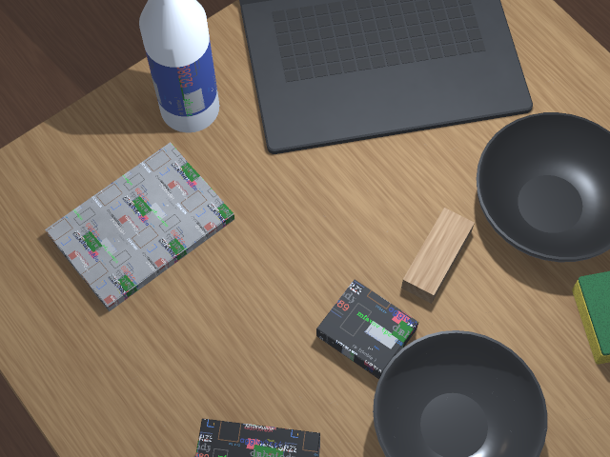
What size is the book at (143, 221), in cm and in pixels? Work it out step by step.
Physical size ≈ 18.9 cm
Edges: (76, 271), (202, 178)
Size in pixels = √((202 − 76)² + (271 − 178)²) = 157 px
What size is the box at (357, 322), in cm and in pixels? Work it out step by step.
Physical size ≈ 9.2 cm
Edges: (333, 305), (399, 351)
Size in pixels = √((399 − 333)² + (351 − 305)²) = 80 px
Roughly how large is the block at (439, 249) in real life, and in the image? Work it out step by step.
Physical size ≈ 11.1 cm
Edges: (415, 294), (459, 215)
Size in pixels = √((459 − 415)² + (294 − 215)²) = 90 px
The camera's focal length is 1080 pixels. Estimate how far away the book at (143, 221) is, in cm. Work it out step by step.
Depth = focal length × physical size / size in pixels = 1080 × 18.9 / 157 = 130.0 cm
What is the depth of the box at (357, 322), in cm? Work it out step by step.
Depth = focal length × physical size / size in pixels = 1080 × 9.2 / 80 = 124.2 cm
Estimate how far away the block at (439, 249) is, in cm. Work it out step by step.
Depth = focal length × physical size / size in pixels = 1080 × 11.1 / 90 = 133.2 cm
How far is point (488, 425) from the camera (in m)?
1.209
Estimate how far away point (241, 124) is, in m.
1.378
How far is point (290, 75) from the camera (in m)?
1.393
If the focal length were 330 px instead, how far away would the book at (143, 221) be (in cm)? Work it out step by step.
Depth = focal length × physical size / size in pixels = 330 × 18.9 / 157 = 39.7 cm
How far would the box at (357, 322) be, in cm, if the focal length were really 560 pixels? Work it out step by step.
Depth = focal length × physical size / size in pixels = 560 × 9.2 / 80 = 64.4 cm
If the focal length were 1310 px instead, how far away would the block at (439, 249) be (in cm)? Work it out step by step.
Depth = focal length × physical size / size in pixels = 1310 × 11.1 / 90 = 161.6 cm
